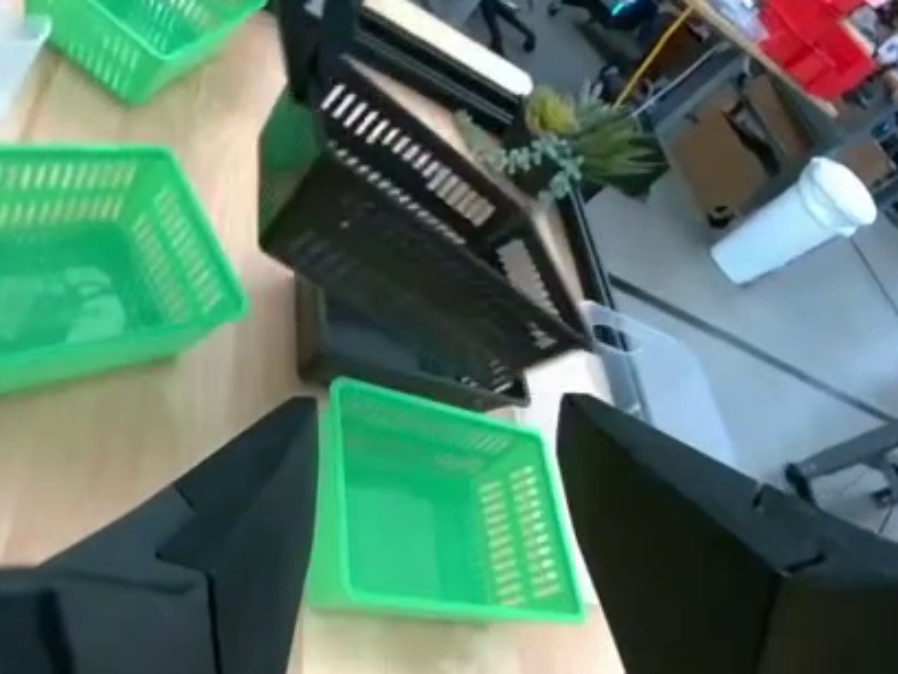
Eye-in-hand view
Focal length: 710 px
### Is the black basket at pixel <391, 222> to the right of the green basket at pixel <60, 275> or to the left of it, in the image? Format: JSON
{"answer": "right"}

### Okay, so there's the green basket at pixel <60, 275>. Is the black basket at pixel <391, 222> closer to the camera than that, or farther? Format: JSON
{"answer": "closer"}

